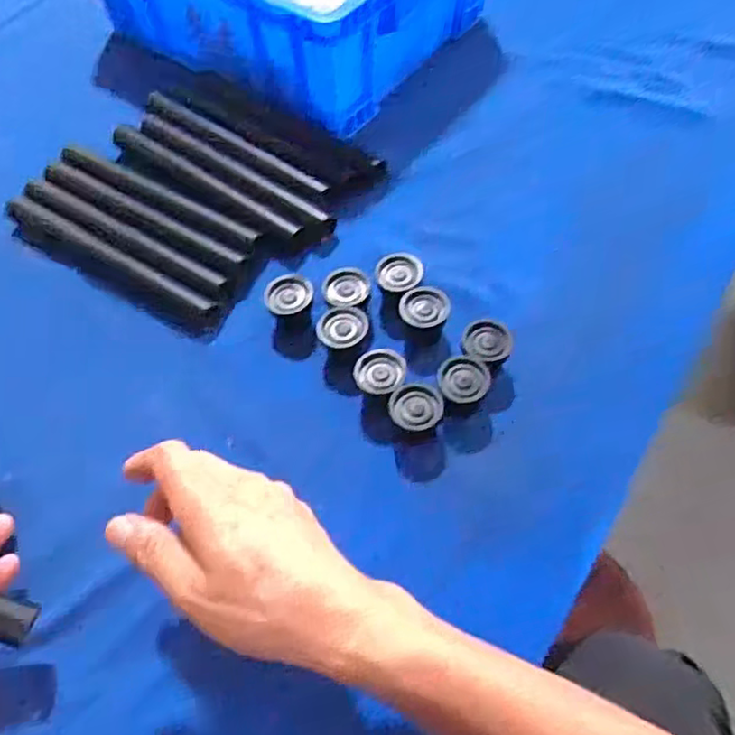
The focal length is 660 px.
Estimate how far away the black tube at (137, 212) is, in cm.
55.6
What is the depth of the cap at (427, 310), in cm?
49.8
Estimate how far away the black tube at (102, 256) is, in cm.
54.1
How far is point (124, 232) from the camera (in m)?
0.542
